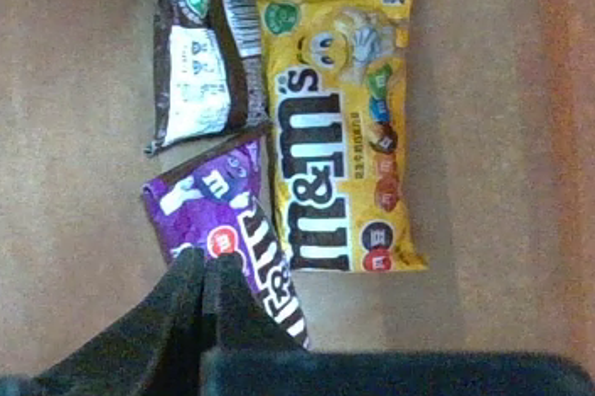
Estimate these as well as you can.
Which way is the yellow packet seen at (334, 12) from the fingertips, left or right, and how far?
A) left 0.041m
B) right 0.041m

B

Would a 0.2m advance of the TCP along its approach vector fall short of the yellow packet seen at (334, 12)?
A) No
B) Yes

A

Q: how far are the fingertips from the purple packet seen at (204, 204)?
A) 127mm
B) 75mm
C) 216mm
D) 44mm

B

